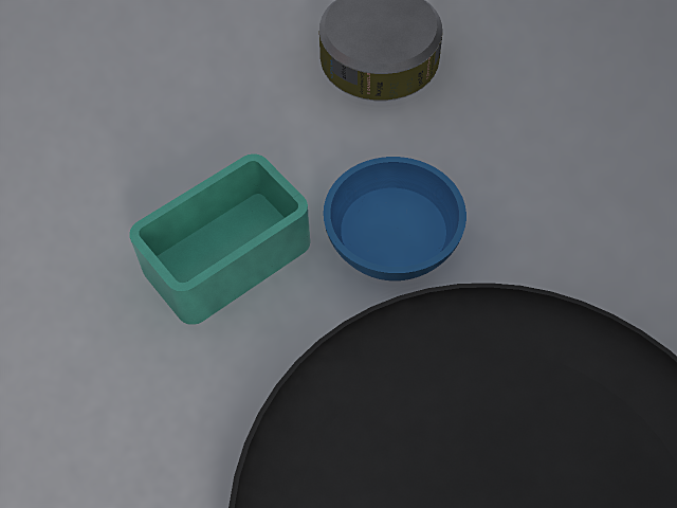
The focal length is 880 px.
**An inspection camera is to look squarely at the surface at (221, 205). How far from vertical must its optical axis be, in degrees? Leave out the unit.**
90

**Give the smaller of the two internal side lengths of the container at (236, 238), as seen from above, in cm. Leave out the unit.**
4.7

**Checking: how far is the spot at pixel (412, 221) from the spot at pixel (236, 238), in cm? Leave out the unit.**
11.0

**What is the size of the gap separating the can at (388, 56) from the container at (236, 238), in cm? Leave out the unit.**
9.8

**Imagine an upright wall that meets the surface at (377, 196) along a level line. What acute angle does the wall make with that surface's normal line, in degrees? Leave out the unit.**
1

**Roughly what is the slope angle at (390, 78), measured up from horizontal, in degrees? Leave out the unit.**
90

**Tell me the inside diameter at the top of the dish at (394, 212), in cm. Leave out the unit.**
7.8

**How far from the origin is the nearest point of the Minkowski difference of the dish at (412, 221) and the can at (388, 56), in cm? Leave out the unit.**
6.4

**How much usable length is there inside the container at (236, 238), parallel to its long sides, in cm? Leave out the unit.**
8.5

